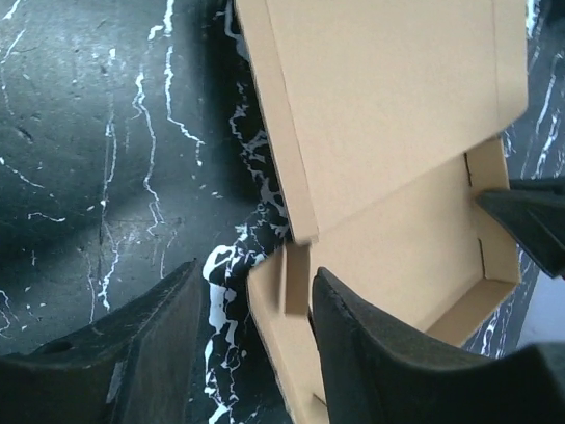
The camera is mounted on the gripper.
**Question:** Estimate depth: the spot at (233,316). Use cm. Leave out the unit.
**Answer:** 22.9

**Question:** For this image, determine the depth of the spot at (145,99). Use cm. Leave out the unit.
**Answer:** 16.8

**Question:** How far from the camera would you say the spot at (218,354) is (cm)? Leave out the unit.
**Answer:** 22.8

**Question:** If I'm looking through this camera, how far away is the spot at (410,133) (cm)? Leave out the unit.
**Answer:** 24.8

**Question:** How far into the scene is the spot at (357,289), counting from the camera (cm)? Leave out the unit.
**Answer:** 28.2

**Question:** Is the camera closer to the spot at (215,140) than to the spot at (422,320)? Write 1 for yes and 0 for no.
**Answer:** 1

**Question:** Q: distance between the spot at (233,316) and the spot at (422,320) (cm)? Leave out the unit.
**Answer:** 17.1

**Question:** Quick check: how far is the spot at (215,140) from the spot at (357,289) (cm)? Leave out the unit.
**Answer:** 14.9

